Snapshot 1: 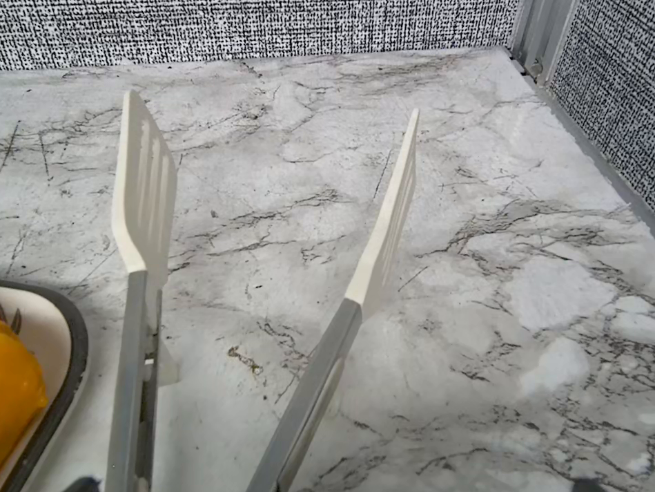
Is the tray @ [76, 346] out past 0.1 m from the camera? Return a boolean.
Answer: True
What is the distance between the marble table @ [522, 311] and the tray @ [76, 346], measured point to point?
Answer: About 0.200 m
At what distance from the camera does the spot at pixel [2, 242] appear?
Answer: About 0.255 m
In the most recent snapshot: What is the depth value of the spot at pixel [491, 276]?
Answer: About 0.240 m
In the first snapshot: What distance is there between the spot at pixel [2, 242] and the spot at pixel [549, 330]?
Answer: About 0.286 m
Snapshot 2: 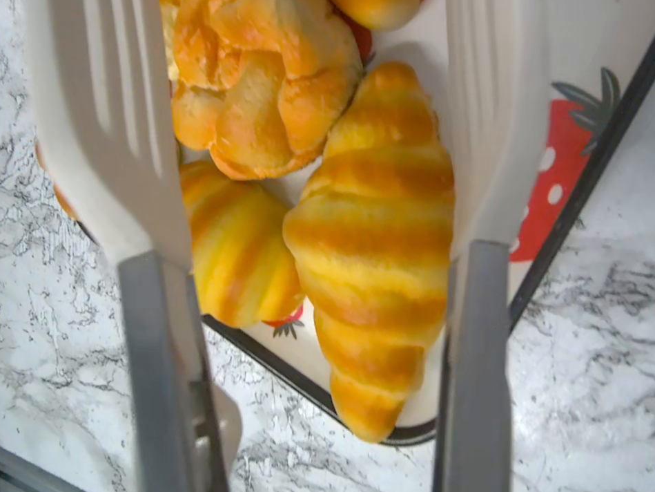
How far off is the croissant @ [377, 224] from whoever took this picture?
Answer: About 0.172 m
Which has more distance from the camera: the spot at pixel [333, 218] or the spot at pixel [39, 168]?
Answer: The spot at pixel [39, 168]
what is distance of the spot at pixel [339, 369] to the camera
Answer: About 0.196 m
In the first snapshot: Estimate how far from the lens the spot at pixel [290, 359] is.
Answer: About 0.208 m
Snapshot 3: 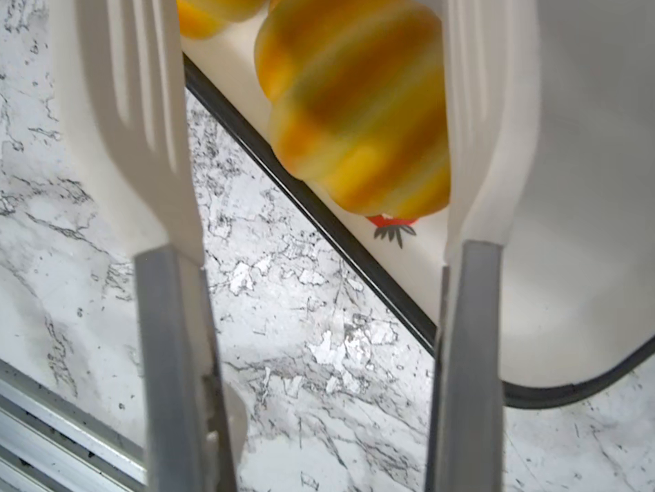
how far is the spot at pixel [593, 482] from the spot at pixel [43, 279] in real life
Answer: About 0.274 m
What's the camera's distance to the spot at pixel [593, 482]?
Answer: About 0.196 m
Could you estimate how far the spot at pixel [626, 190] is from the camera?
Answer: About 0.169 m
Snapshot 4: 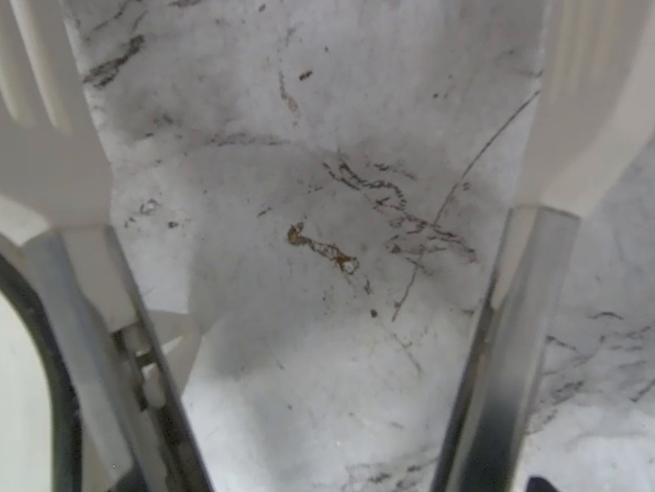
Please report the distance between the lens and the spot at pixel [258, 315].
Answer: About 0.118 m
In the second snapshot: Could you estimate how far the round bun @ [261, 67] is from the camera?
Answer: About 0.183 m
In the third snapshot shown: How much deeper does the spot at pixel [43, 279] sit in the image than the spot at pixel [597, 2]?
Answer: About 0.080 m
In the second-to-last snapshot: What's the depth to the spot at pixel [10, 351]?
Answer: About 0.255 m
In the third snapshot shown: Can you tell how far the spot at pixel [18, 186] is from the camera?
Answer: About 0.234 m
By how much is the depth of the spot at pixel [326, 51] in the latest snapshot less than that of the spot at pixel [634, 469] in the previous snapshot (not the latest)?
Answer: 0.080 m
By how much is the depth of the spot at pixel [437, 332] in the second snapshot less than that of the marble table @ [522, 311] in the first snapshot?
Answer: 0.034 m
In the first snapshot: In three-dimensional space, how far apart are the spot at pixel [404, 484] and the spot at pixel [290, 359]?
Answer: About 0.067 m
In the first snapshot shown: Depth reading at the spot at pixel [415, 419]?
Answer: About 0.190 m
